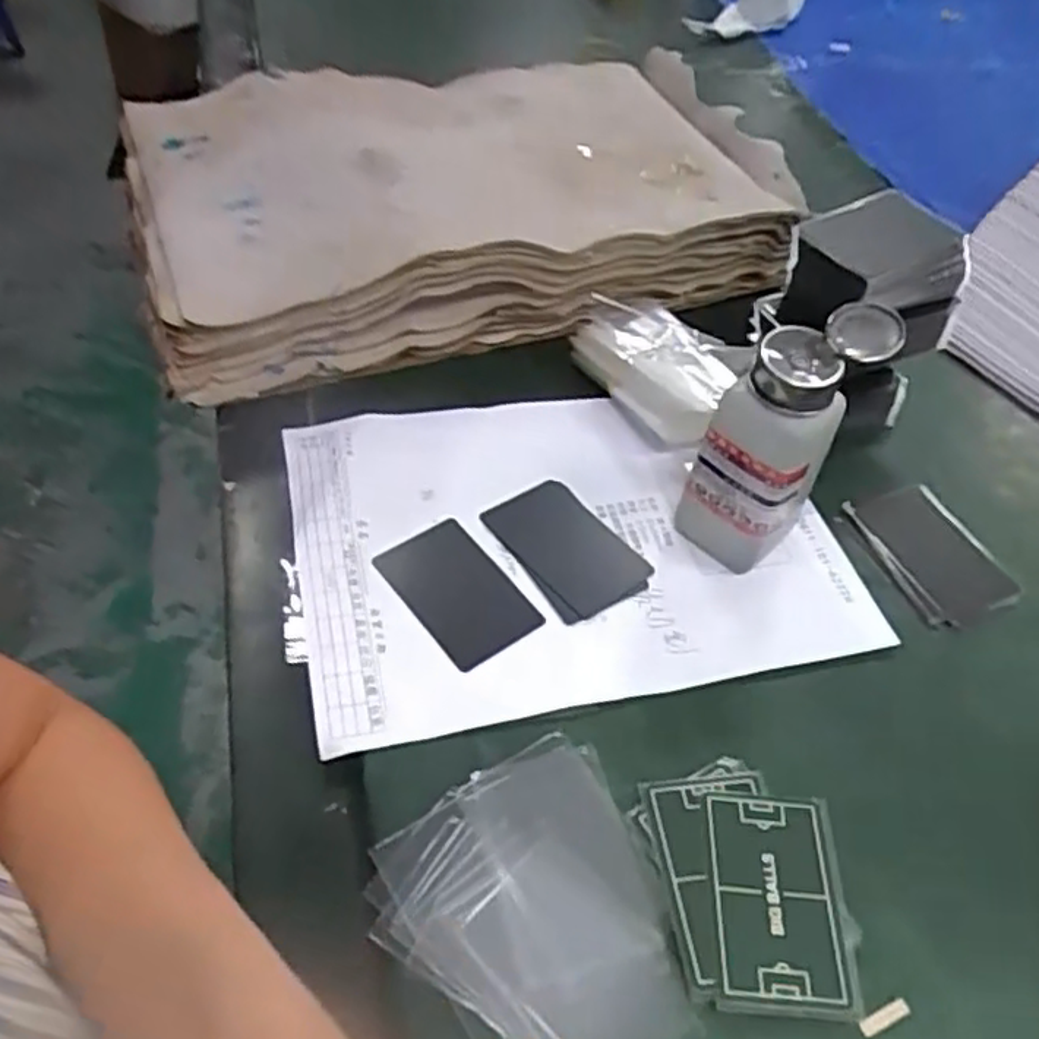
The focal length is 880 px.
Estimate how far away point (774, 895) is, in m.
0.367
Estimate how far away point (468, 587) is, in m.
0.465
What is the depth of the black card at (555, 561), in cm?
49.0
